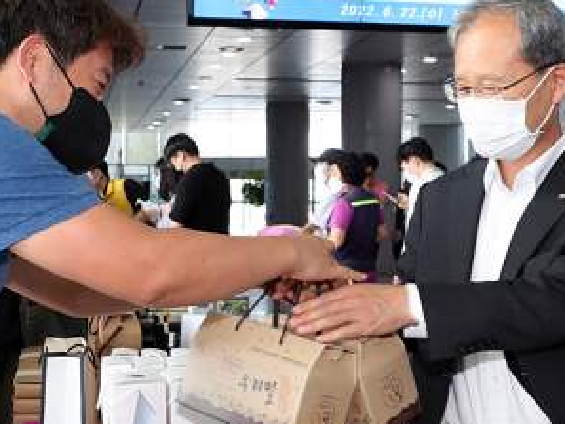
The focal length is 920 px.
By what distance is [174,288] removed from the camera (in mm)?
1323

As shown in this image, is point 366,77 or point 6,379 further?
point 366,77

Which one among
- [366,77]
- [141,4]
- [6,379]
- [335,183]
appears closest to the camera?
[6,379]

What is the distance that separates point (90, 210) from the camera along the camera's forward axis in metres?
1.23

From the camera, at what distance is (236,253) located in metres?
1.42

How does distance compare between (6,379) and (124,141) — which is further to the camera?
(124,141)

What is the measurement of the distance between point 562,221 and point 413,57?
1406cm

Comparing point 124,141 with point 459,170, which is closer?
point 459,170

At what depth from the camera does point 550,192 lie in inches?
74.0

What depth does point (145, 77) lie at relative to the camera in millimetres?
17185

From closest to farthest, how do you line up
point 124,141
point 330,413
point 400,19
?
point 330,413
point 400,19
point 124,141

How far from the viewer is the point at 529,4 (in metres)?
1.88

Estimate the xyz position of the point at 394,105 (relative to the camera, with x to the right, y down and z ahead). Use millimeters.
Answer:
(1818, -1730, 15523)

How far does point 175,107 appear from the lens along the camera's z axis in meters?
22.6

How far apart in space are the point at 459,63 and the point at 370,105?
13.6 meters

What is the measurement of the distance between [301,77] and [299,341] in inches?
627

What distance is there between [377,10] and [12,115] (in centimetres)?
445

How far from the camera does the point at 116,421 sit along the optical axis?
2.12 meters

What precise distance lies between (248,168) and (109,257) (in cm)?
3544

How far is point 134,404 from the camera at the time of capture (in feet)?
7.04

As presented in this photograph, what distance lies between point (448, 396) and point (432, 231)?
370 mm

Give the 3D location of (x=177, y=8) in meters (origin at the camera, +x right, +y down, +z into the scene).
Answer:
(-1.26, -2.43, 11.19)

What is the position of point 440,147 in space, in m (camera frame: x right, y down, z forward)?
(4.82, -1.96, 29.20)
